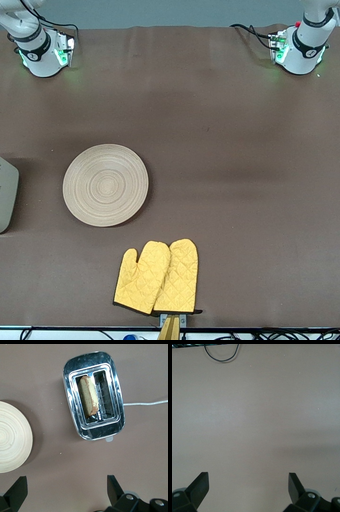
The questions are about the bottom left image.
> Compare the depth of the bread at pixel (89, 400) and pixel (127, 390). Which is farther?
Pixel (127, 390) is further away.
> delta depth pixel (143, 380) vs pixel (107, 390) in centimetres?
Around 17.5 cm, I think.
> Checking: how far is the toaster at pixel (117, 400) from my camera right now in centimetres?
40.1 cm, roughly.
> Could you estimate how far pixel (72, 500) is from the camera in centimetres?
64.1 cm.
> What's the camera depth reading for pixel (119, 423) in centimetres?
That's 41.4 cm.
